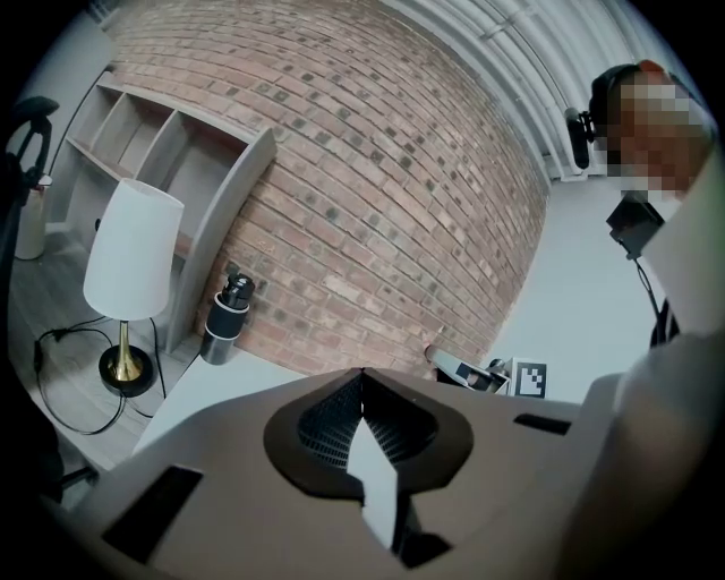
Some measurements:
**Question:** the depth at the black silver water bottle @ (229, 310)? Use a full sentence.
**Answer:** The range from the camera to the black silver water bottle @ (229, 310) is 13.4 inches.

